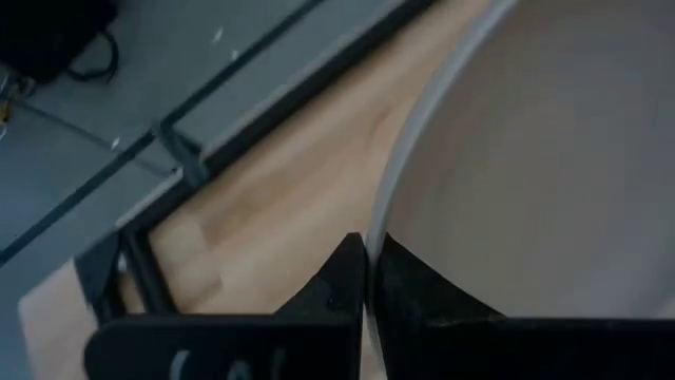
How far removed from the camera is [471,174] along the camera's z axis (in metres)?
0.12

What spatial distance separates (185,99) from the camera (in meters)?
1.59

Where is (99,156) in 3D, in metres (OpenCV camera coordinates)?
(-1.171, -0.180, 1.651)

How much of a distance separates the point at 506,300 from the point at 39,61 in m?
2.35

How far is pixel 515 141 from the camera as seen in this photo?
0.12 metres

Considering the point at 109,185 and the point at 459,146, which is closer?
the point at 459,146

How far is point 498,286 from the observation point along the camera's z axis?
14.0 centimetres

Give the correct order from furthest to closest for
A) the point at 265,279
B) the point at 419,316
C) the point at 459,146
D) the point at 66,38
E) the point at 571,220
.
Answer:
the point at 66,38, the point at 265,279, the point at 571,220, the point at 459,146, the point at 419,316

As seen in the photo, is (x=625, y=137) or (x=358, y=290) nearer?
(x=358, y=290)

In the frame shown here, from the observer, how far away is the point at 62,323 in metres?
0.37

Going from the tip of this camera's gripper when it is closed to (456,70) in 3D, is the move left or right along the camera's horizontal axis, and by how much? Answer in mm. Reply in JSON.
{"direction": "right", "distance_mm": 18}

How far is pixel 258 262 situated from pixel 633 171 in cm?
29.2

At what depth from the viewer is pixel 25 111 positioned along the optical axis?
190.7cm

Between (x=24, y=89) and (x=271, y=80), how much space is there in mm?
1605

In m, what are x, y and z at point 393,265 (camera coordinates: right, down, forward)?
(0.013, 0.017, 0.082)

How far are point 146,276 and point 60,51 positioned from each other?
6.731 ft

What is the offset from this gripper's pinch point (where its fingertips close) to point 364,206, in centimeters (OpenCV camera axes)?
(1.3, -0.7, 21.3)

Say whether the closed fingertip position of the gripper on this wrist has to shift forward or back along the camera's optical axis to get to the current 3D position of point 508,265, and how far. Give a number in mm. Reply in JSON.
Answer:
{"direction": "forward", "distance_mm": 29}

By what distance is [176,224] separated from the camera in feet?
1.23

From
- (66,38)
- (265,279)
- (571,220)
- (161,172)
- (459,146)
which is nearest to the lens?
(459,146)

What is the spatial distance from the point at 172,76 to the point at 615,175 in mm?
1868

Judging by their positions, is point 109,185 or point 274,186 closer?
point 274,186

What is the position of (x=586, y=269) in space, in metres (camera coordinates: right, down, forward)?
(0.108, 0.033, 0.148)

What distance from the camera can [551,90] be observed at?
0.364ft

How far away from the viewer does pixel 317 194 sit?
1.114 ft

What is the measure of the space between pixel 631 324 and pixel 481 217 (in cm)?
9.5

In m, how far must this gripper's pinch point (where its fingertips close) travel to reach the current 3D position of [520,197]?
0.06
